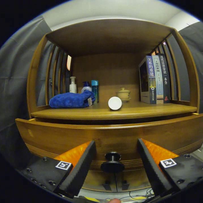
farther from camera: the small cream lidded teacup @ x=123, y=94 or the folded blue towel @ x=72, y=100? That would be the small cream lidded teacup.
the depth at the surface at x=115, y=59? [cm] The surface at x=115, y=59 sits about 58.4 cm away.
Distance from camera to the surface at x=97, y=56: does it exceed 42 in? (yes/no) no
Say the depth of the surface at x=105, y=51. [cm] Its depth is about 57.2 cm.
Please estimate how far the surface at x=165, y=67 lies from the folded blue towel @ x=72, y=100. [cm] About 45.7 cm.
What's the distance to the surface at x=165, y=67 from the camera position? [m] Approximately 0.334 m.
